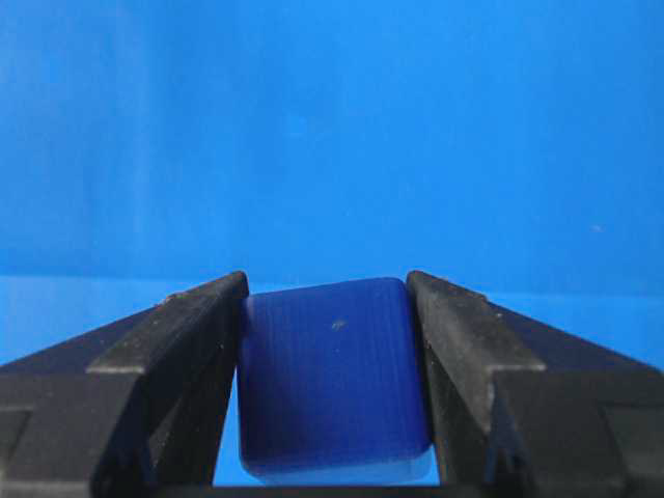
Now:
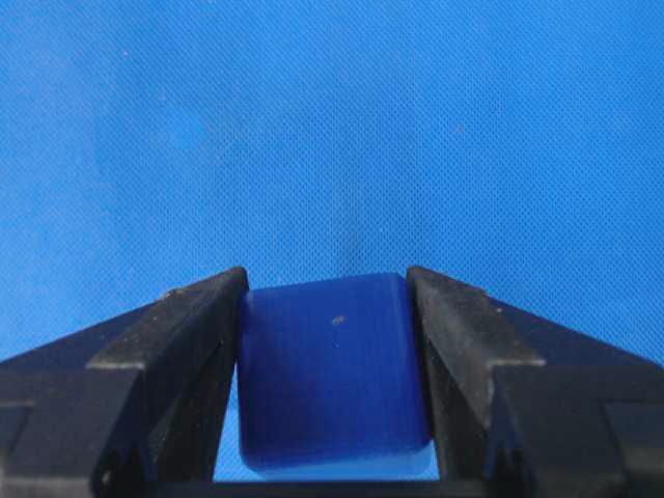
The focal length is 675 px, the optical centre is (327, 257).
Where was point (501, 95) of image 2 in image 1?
[473, 103]
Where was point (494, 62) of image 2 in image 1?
[469, 84]
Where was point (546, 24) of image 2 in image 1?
[500, 63]
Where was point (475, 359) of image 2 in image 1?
on the gripper
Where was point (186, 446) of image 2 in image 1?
on the gripper
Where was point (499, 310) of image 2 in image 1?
on the gripper
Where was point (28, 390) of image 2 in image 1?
on the gripper
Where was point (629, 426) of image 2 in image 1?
on the gripper
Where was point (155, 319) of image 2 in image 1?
on the gripper
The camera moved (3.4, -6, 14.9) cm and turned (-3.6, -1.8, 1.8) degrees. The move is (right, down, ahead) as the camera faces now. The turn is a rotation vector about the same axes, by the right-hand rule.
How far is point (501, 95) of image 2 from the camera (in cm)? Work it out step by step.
In image 1: (473, 103)
Lens distortion: small
With the camera's turn undone = (473, 103) rotated by (3.6, 1.8, -1.8) degrees = (492, 51)
Disparity in y = 51 - 95 = -44 px
Pixels from centre = 51 - 257 = -206 px
Depth = (focal length · move down - pixels from centre · move ahead) / disparity = (675 · (-6) - (-206) · 14.9) / (-44) = (-4050 - (-3069.4)) / (-44) = -980.6 / (-44) = 22.3 cm
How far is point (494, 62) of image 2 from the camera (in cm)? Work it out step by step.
In image 1: (469, 84)
Lens distortion: small
With the camera's turn undone = (469, 84) rotated by (3.6, 1.8, -1.8) degrees = (488, 32)
Disparity in y = 32 - 62 = -30 px
Pixels from centre = 32 - 257 = -225 px
Depth = (focal length · move down - pixels from centre · move ahead) / disparity = (675 · (-6) - (-225) · 14.9) / (-30) = (-4050 - (-3352.5)) / (-30) = -697.5 / (-30) = 23.2 cm
